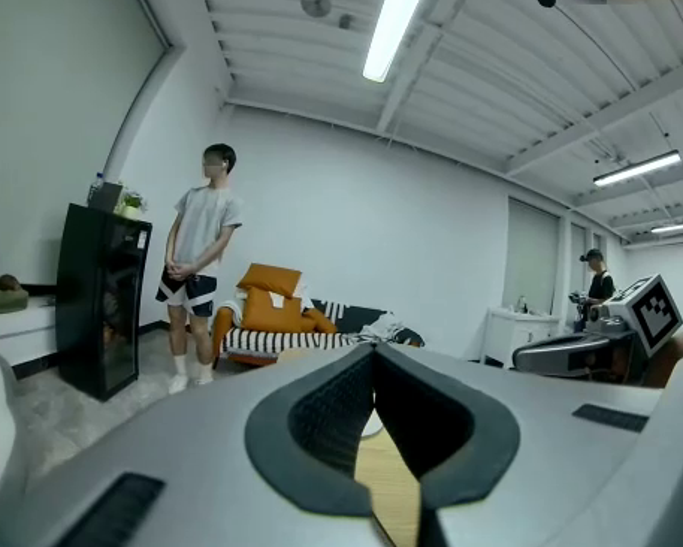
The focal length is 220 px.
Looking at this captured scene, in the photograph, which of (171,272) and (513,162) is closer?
(171,272)

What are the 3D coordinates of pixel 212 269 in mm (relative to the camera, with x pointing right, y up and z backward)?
(-827, 5, -1393)

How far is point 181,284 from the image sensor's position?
137.0 cm

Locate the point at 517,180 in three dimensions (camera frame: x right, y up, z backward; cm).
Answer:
(254.7, 128.9, -249.9)

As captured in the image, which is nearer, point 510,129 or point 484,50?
point 484,50

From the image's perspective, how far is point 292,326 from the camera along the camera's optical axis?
201.0 centimetres

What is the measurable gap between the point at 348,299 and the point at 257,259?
42.05 inches

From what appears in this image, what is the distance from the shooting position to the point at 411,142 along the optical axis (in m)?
2.310

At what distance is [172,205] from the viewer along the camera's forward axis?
1.949m

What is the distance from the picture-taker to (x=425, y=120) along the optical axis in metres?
2.110

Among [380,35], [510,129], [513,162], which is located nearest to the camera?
[380,35]

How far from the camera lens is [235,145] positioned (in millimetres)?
2289

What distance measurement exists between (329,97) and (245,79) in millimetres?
1015

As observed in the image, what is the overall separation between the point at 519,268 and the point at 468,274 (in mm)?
1025

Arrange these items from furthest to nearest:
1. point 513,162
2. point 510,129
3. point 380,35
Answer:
point 513,162, point 510,129, point 380,35

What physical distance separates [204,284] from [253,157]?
66.76 inches

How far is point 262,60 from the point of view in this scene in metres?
1.634

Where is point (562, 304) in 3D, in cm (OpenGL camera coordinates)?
(370.5, -68.9, -284.4)

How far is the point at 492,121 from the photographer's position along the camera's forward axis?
5.878 ft

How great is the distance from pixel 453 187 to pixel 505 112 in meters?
1.148

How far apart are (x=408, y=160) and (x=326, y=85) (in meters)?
1.332

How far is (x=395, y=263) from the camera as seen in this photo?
8.341ft

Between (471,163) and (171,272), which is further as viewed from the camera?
(471,163)
